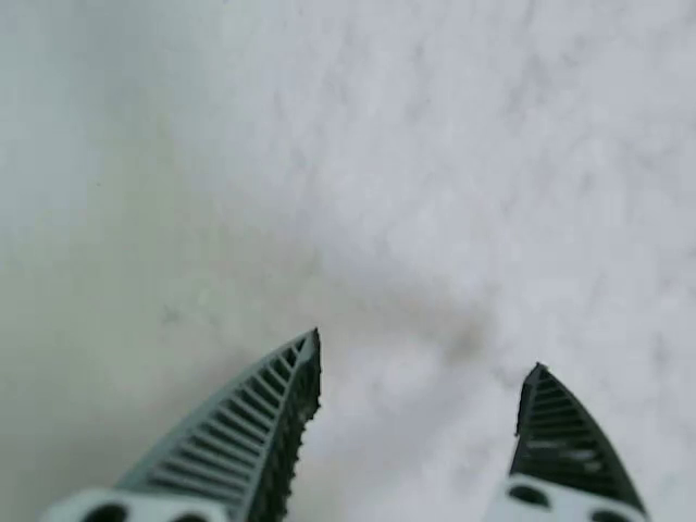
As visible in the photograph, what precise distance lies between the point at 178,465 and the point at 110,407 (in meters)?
0.09

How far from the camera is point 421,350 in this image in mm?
142

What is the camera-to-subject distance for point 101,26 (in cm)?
15.2

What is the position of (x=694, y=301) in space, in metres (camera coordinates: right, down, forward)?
(0.094, 0.012, 0.131)

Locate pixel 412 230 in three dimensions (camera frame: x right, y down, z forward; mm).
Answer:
(22, -7, 141)

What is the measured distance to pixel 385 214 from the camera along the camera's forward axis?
142 mm

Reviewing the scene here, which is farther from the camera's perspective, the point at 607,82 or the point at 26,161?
the point at 26,161

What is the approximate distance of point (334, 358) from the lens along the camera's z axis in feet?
0.48

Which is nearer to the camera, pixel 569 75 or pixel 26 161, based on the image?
pixel 569 75

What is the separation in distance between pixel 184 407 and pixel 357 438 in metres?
0.05

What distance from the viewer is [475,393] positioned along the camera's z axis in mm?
140

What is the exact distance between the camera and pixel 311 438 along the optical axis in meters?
0.15

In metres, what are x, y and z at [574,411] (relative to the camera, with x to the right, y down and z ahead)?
(0.047, 0.031, 0.099)

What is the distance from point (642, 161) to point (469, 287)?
56 mm

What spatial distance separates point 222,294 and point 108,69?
7.7 cm

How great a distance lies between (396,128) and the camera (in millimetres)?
141

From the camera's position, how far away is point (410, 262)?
0.14 metres

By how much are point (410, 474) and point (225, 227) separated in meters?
0.09

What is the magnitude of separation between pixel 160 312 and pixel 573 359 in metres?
0.12

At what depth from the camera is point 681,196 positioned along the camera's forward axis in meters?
0.13
